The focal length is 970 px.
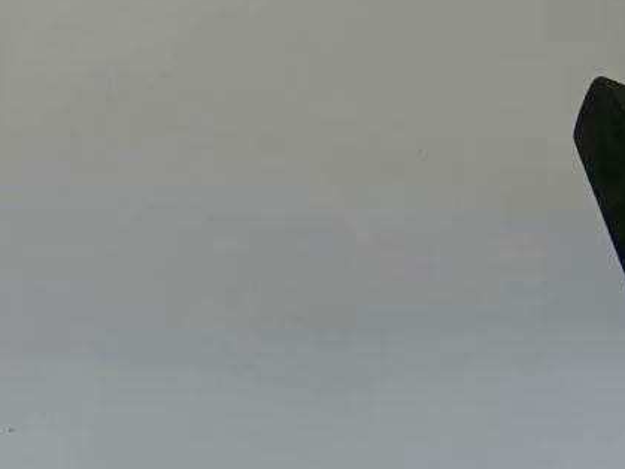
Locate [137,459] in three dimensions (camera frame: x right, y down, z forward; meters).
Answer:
(-0.057, 0.071, 0.309)

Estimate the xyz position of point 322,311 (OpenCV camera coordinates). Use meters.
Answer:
(0.002, 0.028, 0.366)

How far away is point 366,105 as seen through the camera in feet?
1.523

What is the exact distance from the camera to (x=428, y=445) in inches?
12.98

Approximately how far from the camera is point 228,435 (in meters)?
0.320

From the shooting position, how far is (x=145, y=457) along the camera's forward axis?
309 millimetres

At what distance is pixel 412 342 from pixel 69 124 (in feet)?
0.595

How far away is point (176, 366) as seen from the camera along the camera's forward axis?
0.337 meters

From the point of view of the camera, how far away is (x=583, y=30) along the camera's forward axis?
21.10 inches

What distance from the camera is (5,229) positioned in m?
0.374

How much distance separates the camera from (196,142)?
1.407 ft

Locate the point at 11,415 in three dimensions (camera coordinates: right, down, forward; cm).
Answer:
(-10.0, 6.1, 31.3)

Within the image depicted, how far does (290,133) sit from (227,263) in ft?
0.293

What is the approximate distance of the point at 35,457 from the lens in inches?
11.91

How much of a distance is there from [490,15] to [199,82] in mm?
171
